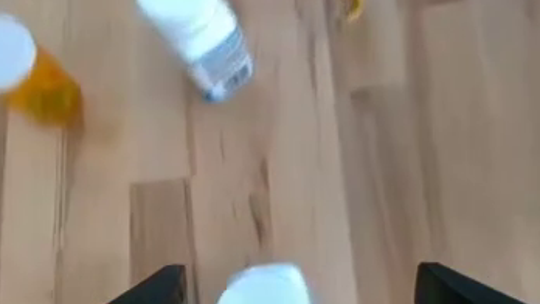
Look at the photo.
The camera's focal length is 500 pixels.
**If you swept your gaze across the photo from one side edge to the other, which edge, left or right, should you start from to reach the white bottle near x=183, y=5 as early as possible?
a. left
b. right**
a.

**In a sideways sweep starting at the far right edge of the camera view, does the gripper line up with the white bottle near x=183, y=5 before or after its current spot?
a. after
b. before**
a.

